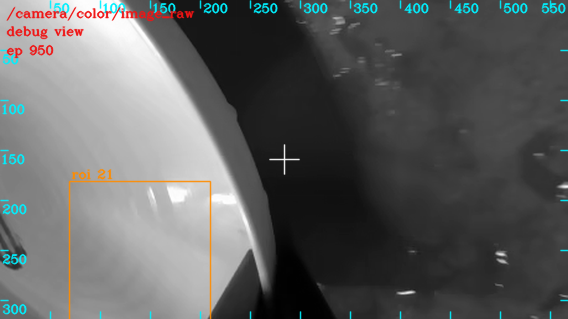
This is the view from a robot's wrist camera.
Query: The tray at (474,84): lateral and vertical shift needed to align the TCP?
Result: For a straight-on approach to the tray at (474,84), shift the end effector 34 millimeters right and 49 millimeters up.
